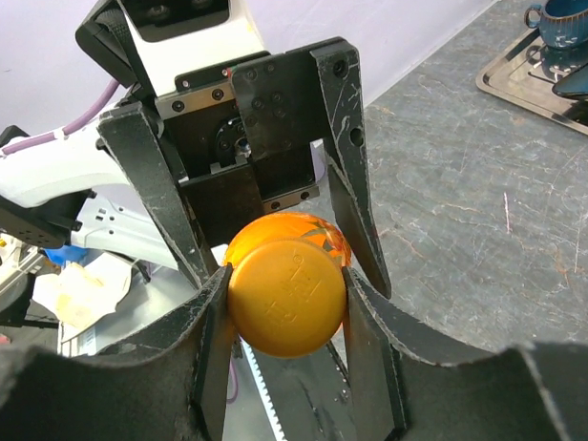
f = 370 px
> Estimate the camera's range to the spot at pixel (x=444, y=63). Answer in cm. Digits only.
73.2
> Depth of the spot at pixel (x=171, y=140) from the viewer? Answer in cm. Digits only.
18.2
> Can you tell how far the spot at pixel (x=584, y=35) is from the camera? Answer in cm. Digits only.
57.8
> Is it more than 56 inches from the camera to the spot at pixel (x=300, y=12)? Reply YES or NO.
NO.
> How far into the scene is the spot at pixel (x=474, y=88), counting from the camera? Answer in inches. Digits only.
26.0
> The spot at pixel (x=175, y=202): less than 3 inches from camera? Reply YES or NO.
NO.
